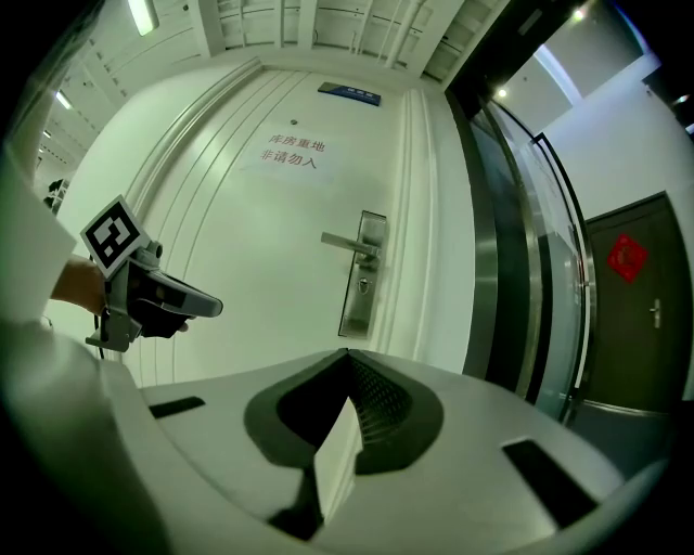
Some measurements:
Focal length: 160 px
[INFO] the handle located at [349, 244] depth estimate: 34 cm.
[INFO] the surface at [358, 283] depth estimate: 39 cm.
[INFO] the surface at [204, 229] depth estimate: 34 cm.
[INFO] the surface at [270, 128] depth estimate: 41 cm.
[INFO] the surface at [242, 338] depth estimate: 33 cm.
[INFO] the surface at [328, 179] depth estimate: 42 cm.
